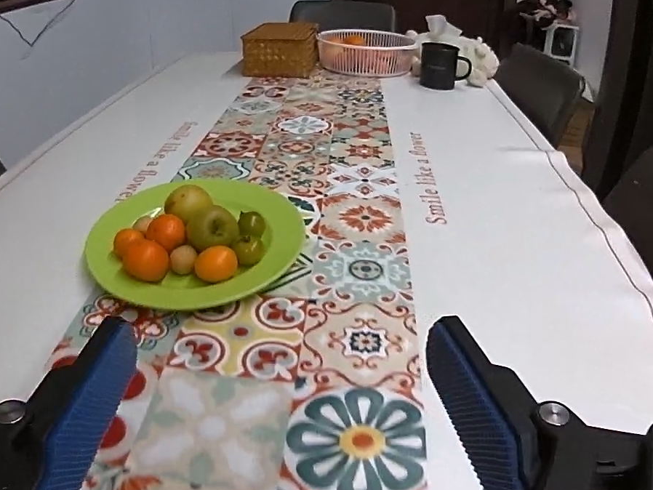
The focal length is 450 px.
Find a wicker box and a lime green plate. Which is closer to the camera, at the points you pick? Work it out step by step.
Wicker box: at (281, 49), depth ≈ 98.5 cm
Lime green plate: at (284, 233), depth ≈ 44.2 cm
Compare the depths: 44.2 < 98.5
Answer: lime green plate
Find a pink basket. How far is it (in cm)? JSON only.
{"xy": [385, 55], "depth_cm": 100.0}
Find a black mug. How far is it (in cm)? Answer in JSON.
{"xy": [438, 58], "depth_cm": 91.5}
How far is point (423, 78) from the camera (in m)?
0.960
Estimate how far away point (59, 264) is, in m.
0.423
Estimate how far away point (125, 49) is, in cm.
182.8
